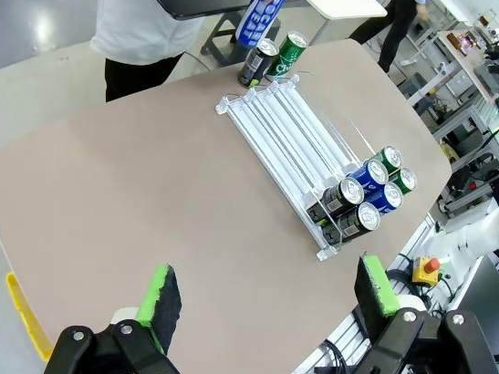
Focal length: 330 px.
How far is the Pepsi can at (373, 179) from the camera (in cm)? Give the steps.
Actual size ~ 5.5 cm
Opposite edges: (362, 165), (380, 188)
Apparent size = sqrt((380 - 362)**2 + (188 - 165)**2) = 29 px
Distance = focal length * actual size / apparent size = 330 * 5.5 / 29 = 62.6 cm
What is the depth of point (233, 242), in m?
0.577
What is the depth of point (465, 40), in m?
1.735
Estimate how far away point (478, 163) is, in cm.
227.8
